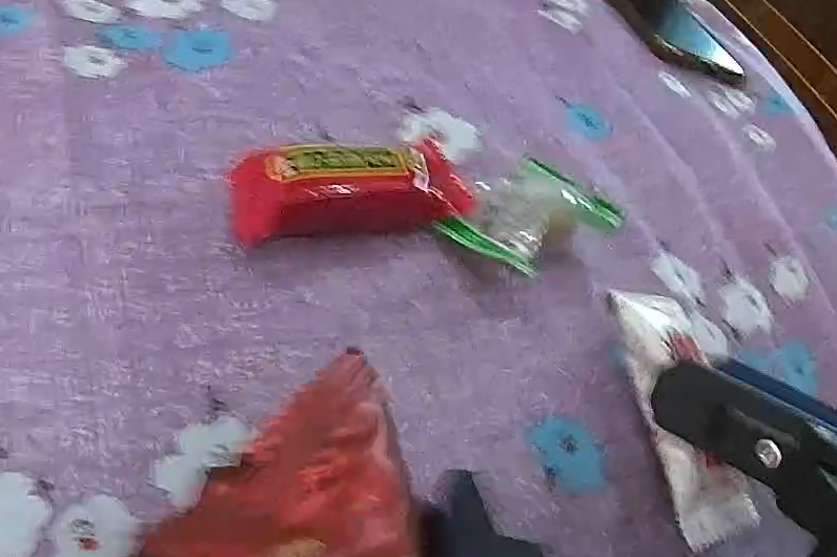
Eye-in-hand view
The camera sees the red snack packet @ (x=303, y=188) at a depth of 7 inches.
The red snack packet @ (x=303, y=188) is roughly 1 inch across.
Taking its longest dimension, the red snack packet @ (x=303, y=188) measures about 3 inches.
